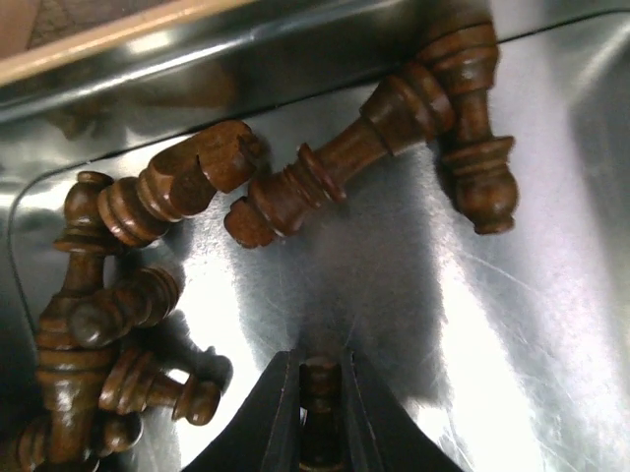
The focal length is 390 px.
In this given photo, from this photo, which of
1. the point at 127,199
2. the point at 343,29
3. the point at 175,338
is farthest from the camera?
the point at 175,338

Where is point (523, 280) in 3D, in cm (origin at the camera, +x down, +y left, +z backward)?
(1.1, -5.3, -9.7)

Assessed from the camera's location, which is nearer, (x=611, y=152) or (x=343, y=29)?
(x=343, y=29)

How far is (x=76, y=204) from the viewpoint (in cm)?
9.1

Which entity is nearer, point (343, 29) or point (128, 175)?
point (343, 29)

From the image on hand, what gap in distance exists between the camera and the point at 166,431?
4.34 inches

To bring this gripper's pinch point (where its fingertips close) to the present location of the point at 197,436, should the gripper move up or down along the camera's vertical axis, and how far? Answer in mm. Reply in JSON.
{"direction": "down", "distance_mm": 23}

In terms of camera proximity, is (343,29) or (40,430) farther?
(40,430)

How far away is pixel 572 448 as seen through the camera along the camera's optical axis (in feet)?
0.328

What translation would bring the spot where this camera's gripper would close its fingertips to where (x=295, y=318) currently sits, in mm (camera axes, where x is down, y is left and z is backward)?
(-12, 6, -9)

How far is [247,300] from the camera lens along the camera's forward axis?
0.345 feet

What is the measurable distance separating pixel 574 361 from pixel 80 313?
11.8 centimetres

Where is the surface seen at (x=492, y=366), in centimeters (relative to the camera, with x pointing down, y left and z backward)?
(3.4, -4.7, -10.0)

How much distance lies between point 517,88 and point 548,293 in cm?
5.2

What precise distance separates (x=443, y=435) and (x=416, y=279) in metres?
0.044

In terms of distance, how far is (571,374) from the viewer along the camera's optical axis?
0.320ft

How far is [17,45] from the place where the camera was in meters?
0.104

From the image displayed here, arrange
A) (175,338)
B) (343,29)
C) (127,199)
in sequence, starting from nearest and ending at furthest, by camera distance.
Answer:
1. (343,29)
2. (127,199)
3. (175,338)

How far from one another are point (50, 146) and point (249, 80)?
4.5 centimetres

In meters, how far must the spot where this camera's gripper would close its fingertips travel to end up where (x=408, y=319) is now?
0.027

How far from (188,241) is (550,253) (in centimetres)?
9.4

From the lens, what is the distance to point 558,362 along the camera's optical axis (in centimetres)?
9.8

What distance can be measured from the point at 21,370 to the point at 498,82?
0.150m

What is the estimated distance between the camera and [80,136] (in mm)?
79

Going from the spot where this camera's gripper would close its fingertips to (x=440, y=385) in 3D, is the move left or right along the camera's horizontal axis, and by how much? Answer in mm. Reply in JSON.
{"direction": "right", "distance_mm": 33}

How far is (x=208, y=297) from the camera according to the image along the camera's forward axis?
106mm

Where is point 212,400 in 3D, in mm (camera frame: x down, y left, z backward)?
(43, 26, -99)
